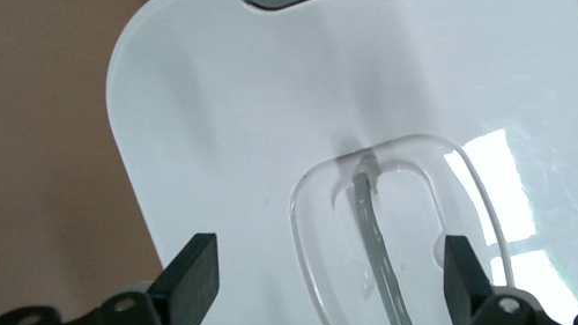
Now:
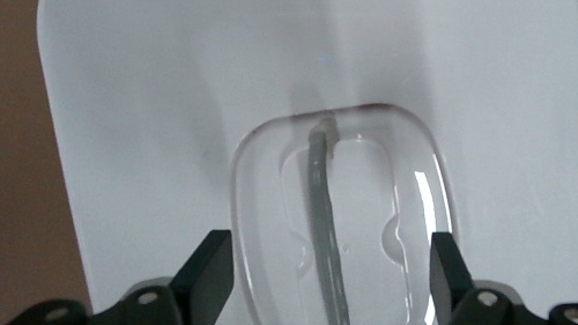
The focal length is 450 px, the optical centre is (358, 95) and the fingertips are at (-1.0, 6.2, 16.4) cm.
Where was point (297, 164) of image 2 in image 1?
[347, 200]
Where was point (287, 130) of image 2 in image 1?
[333, 170]
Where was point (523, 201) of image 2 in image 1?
[559, 202]
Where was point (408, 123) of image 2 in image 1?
[441, 147]
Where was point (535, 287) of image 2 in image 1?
out of view
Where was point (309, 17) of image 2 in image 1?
[335, 70]
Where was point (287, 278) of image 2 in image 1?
[355, 299]
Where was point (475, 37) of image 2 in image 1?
[490, 61]
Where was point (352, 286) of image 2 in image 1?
[414, 301]
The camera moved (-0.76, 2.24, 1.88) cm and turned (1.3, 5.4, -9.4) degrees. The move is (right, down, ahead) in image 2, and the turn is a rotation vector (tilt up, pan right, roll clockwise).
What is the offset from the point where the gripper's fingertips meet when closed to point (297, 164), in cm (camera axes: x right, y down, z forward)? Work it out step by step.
Match in image 1: (347, 200)
Lens distortion: small
With the camera's turn undone = (347, 200) rotated by (-1.3, -5.4, 9.4) degrees = (286, 205)
Parallax in y = 205 - 164 = 41 px
Pixels from centre = 205 - 95 = 110 px
Depth = (focal length * move down - pixels from centre * move ahead) / parallax = (450 * 2.24 - 110 * 1.88) / 41 = (1008 - 206.8) / 41 = 801.2 / 41 = 19.5 cm
Right of the camera = (x - centre x) * depth / focal length = (297 - 358) * 19.5 / 450 = -2.6 cm
Down from the camera = (y - centre y) * depth / focal length = (164 - 95) * 19.5 / 450 = 3.0 cm
Offset = (right, down, depth) - fingertips = (-2.6, 3.0, 19.5) - (-1.0, 6.2, 16.4) = (-1.6, -3.2, 3.1) cm
If I closed now, would that point be between the fingertips? no
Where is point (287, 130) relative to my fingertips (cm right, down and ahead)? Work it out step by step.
Match in image 1: (333, 170)
Lens distortion: small
With the camera's turn undone = (333, 170) rotated by (-1.3, -5.4, 9.4) degrees = (277, 173)
Parallax in y = 173 - 130 = 43 px
Pixels from centre = 173 - 95 = 78 px
Depth = (focal length * move down - pixels from centre * move ahead) / parallax = (450 * 2.24 - 78 * 1.88) / 43 = (1008 - 146.64) / 43 = 861.36 / 43 = 20.0 cm
Right of the camera = (x - centre x) * depth / focal length = (287 - 358) * 20.0 / 450 = -3.2 cm
Down from the camera = (y - centre y) * depth / focal length = (130 - 95) * 20.0 / 450 = 1.6 cm
Offset = (right, down, depth) - fingertips = (-3.2, 1.6, 20.0) - (-1.0, 6.2, 16.4) = (-2.2, -4.6, 3.6) cm
If I closed now, would that point be between the fingertips? no
